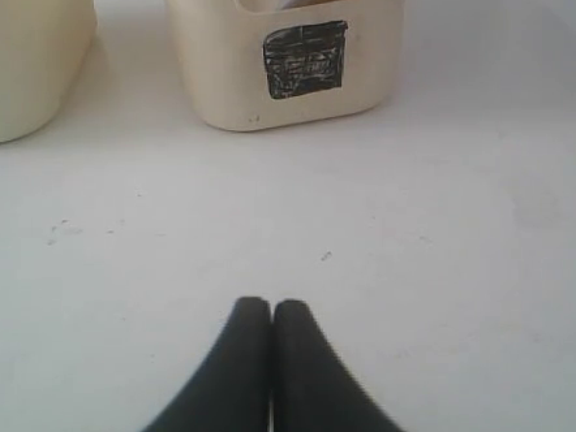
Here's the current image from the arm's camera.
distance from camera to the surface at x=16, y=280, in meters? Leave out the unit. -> 0.377
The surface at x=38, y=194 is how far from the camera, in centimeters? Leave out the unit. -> 44.0
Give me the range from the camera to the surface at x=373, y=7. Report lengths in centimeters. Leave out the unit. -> 42.8
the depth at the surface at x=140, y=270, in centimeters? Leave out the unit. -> 37.9
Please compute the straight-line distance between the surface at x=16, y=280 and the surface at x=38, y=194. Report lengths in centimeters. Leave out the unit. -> 8.2
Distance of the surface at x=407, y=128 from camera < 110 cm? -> Yes.
